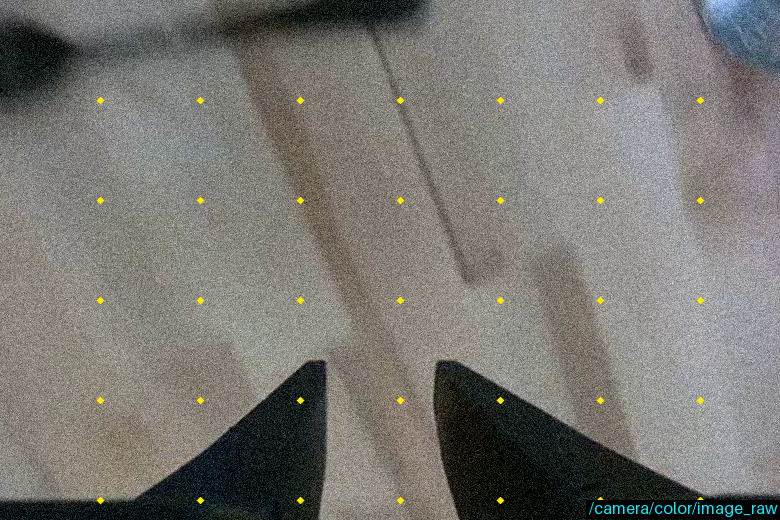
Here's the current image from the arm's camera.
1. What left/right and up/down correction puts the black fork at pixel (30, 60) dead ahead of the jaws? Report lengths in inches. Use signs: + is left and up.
[4.3, 2.6]
